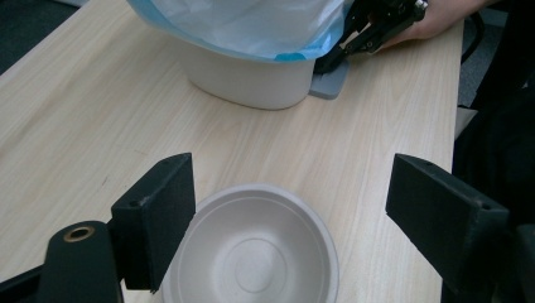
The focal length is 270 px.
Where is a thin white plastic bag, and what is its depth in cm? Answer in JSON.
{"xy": [259, 29], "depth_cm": 21.6}
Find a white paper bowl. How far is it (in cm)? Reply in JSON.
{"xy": [255, 256], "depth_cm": 25.1}
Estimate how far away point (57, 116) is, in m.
0.35
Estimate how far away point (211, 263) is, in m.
0.25
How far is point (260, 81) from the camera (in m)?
0.29
